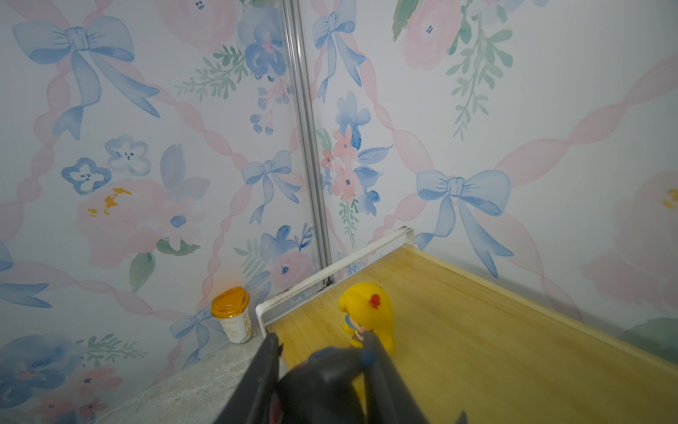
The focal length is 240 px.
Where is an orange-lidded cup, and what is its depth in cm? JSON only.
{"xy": [229, 304], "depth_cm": 59.1}
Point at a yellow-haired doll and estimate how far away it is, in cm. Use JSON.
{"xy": [363, 301], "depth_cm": 15.7}
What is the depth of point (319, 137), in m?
0.639
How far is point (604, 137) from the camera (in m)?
0.237
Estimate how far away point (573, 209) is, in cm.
27.0
